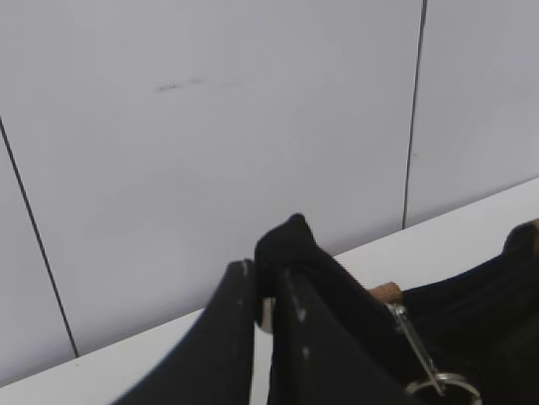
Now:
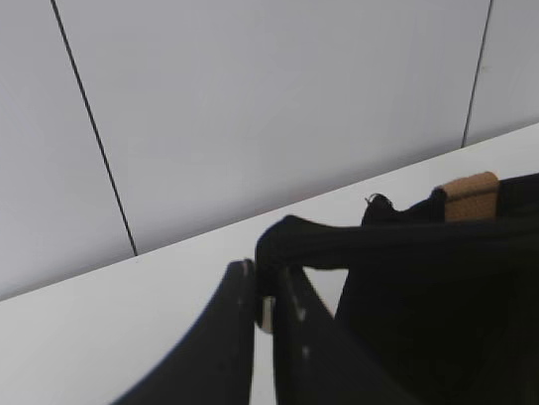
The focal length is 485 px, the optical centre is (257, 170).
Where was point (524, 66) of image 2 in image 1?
[451, 151]
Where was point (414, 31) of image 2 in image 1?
[346, 124]
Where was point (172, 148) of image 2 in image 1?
[115, 242]
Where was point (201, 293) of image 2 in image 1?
hidden
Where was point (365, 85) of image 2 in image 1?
[305, 174]
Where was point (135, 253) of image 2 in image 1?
[76, 354]
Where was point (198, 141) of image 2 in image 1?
[142, 234]
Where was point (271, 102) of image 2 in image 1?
[215, 193]
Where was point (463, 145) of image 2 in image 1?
[403, 226]
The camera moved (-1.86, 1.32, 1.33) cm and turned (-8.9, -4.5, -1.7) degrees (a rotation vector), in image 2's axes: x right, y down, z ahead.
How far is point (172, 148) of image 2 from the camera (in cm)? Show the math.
In image 1: (115, 242)
Lens distortion: small
Corrected for the turn = (115, 242) rotated by (8.9, 4.5, 1.7) degrees = (156, 162)
Disparity in x = 156 - 172 = -16 px
Pixels from centre = 156 - 257 = -101 px
Depth = (focal length × move right - pixels from centre × move ahead) / disparity = (485 × (-1.86) - (-101) × 1.33) / (-16) = (-902.1 - (-134.33)) / (-16) = -767.77 / (-16) = 48.0 cm
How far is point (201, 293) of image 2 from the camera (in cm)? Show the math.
In image 1: hidden, so can't triangulate
Depth by eye ≈ 45.5 cm
